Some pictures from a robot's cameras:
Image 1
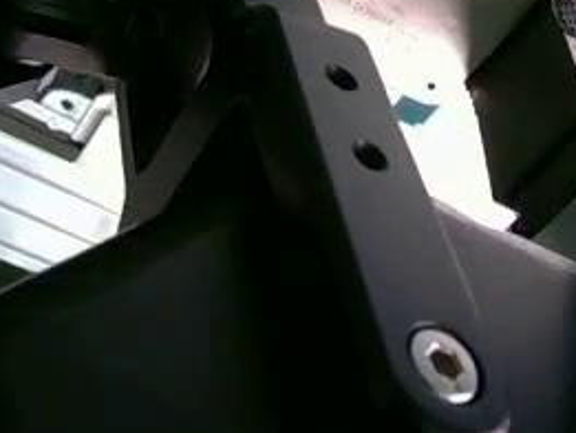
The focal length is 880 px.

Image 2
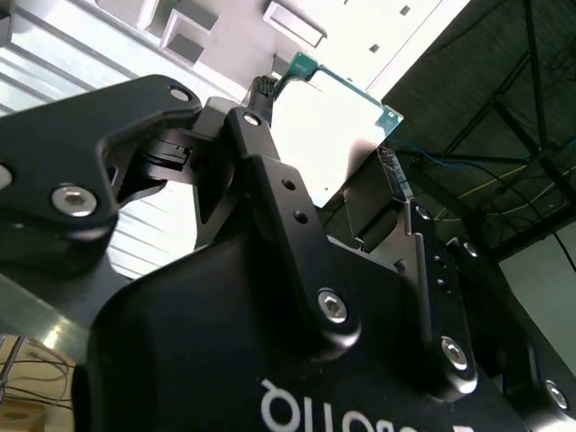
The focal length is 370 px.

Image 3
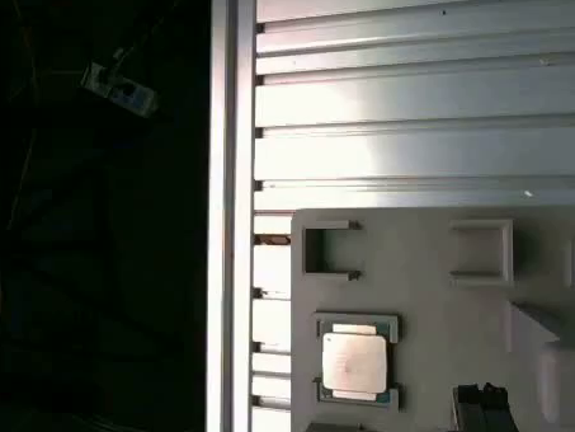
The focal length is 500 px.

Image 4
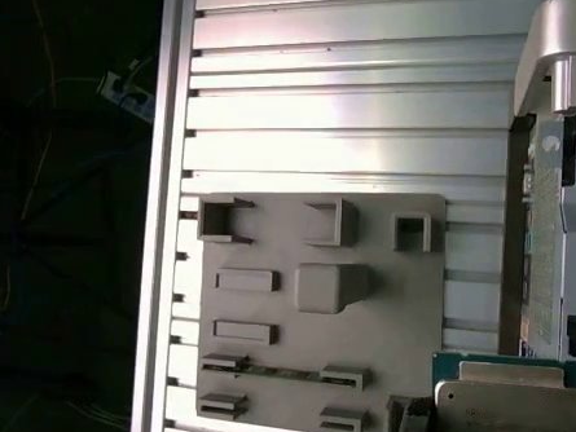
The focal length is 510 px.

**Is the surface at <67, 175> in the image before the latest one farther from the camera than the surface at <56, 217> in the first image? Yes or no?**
Yes.

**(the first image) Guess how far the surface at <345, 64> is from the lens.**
0.092 m.

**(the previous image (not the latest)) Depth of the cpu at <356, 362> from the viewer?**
0.331 m.

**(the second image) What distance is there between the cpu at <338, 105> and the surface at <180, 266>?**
0.105 m.

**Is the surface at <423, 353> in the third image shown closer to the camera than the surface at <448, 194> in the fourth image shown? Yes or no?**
Yes.

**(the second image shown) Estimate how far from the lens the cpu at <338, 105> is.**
0.150 m.

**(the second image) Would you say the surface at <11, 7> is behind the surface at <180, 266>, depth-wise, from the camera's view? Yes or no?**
Yes.

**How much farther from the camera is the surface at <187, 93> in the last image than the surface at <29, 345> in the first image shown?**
0.423 m.

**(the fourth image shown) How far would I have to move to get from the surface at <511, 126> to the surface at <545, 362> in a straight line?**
0.252 m.

